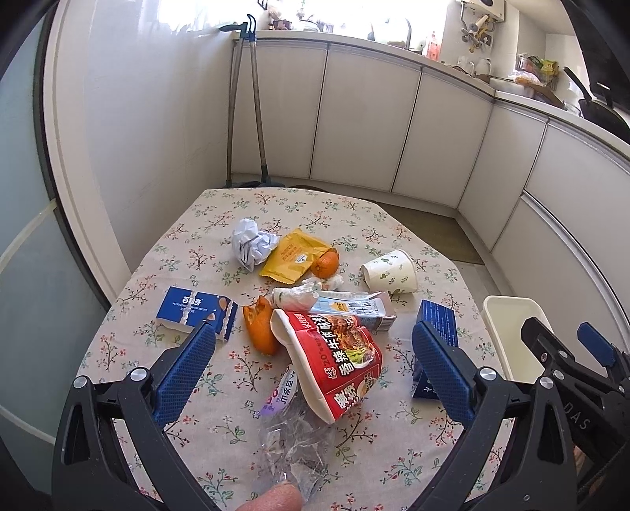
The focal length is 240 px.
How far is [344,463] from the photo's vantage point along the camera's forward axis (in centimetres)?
18.0

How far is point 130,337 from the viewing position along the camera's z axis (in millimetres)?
246

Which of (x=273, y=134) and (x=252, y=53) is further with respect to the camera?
(x=273, y=134)

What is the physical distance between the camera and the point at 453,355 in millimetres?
77

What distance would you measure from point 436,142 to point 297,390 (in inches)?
44.75

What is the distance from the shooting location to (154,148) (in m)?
0.489

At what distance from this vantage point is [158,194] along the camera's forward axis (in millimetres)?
556

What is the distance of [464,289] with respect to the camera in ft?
1.316

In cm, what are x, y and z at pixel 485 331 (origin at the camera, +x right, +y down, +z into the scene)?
(29.0, 12.7, 32.5)

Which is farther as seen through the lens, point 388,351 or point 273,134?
point 273,134

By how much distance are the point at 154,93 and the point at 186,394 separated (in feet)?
2.201

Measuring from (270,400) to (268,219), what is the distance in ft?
1.144

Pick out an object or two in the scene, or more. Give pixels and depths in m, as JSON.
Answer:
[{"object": "orange", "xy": [326, 263], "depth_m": 0.351}, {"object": "flattened milk carton", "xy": [354, 309], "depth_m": 0.313}, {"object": "yellow packet", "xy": [293, 256], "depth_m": 0.403}, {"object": "blue biscuit box", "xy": [196, 310], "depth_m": 0.282}, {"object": "floral tablecloth", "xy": [205, 244], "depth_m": 0.407}, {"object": "crushed red noodle cup", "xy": [335, 361], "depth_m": 0.202}]

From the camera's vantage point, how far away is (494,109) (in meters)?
0.742

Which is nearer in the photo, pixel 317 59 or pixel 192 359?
pixel 192 359

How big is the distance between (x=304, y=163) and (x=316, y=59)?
48.9cm

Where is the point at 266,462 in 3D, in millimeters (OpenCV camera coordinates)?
(-49, 205, 174)

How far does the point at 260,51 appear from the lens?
2.334 feet
